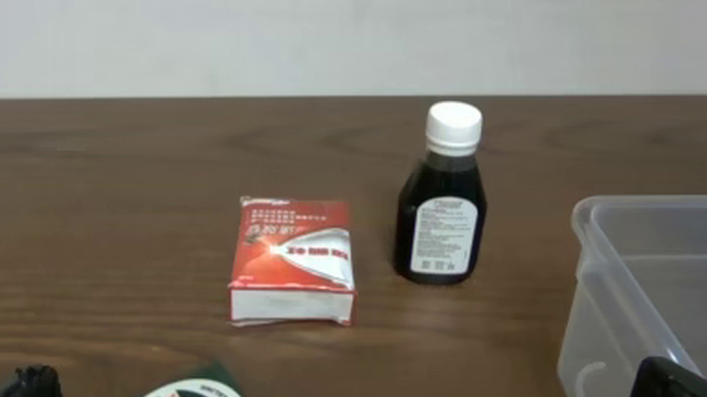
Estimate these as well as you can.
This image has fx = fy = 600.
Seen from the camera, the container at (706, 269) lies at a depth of 11.3 in.
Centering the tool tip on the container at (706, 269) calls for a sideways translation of 7.1 in right.
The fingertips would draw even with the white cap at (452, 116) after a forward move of 9.4 in.
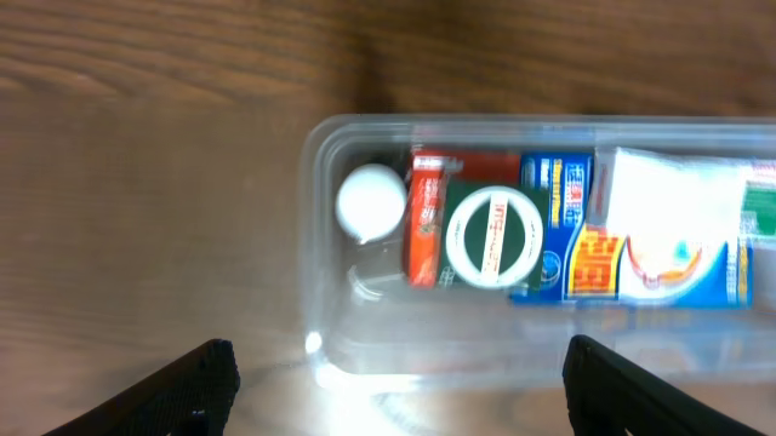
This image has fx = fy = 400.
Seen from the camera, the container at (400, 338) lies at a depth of 11.8 in.
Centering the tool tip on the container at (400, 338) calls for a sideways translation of 0.3 in right.
